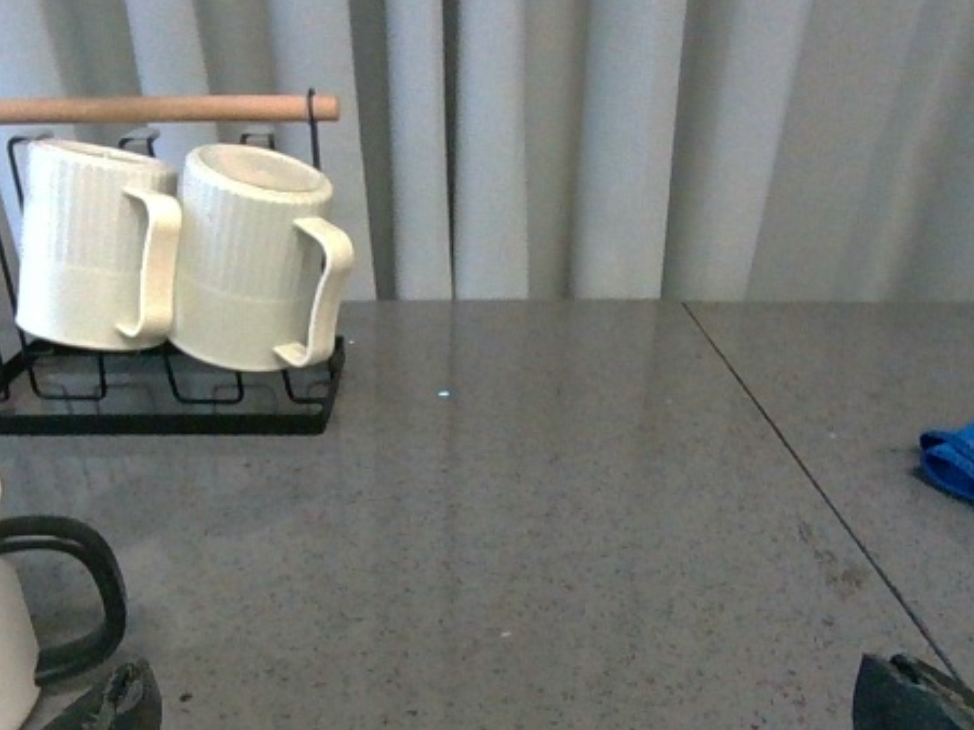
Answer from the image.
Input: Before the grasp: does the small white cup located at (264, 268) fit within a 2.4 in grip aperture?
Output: no
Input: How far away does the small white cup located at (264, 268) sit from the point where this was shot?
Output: 42.9 cm
